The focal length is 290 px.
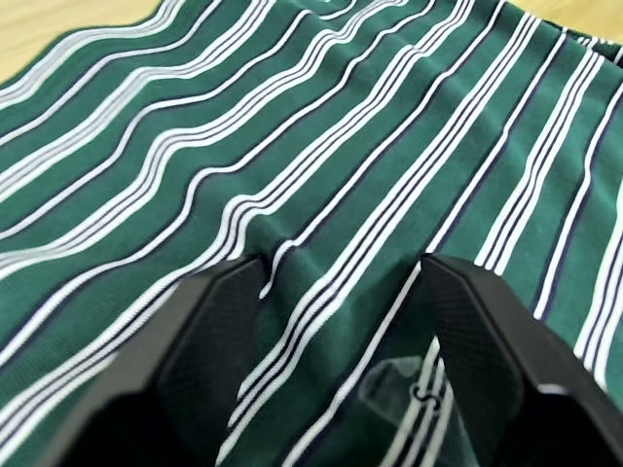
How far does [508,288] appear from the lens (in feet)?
0.224

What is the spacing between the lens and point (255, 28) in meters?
0.151

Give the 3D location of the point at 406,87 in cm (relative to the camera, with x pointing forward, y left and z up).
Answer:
(13.9, -4.0, 7.7)

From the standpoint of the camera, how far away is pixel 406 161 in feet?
0.398

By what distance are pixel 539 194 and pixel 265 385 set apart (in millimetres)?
123

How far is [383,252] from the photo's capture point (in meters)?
0.102

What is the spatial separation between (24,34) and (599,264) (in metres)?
0.290

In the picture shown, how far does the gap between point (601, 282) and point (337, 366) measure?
0.314 ft

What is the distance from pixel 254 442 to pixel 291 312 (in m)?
0.035

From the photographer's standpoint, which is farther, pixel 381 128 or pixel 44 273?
pixel 381 128

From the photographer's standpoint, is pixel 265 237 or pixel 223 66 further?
pixel 223 66

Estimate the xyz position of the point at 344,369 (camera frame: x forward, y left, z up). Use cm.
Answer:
(8.5, -0.7, -3.4)

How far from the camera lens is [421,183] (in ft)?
0.384

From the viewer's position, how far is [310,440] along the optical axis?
7.8 cm

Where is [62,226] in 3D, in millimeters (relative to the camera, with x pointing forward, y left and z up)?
(103, 90, 8)

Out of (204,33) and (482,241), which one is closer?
(482,241)

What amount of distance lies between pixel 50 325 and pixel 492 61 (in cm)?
22.6

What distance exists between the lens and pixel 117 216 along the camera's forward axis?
0.347ft

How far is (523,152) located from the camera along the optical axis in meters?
0.125

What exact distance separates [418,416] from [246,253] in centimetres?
7.0

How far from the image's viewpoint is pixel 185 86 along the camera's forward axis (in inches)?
5.39
